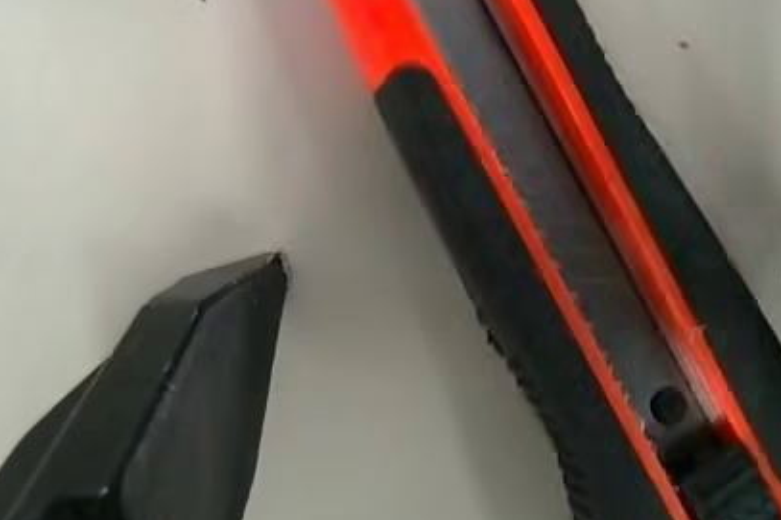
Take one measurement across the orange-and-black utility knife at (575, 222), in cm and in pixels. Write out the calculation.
Real span ≈ 3.1 cm
Edges: (461, 275), (675, 177)
Span in the image = √((675 − 461)² + (275 − 177)²) = 235 px
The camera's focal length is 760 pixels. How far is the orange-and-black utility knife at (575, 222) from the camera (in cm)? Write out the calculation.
Depth = focal length × real span ÷ span in the image = 760 × 3.1 ÷ 235 = 10.0 cm
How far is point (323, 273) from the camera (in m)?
0.105
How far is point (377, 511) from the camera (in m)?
0.105
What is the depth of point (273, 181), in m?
0.103
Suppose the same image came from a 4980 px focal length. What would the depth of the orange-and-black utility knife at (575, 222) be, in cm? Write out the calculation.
Depth = focal length × real span ÷ span in the image = 4980 × 3.1 ÷ 235 = 65.7 cm
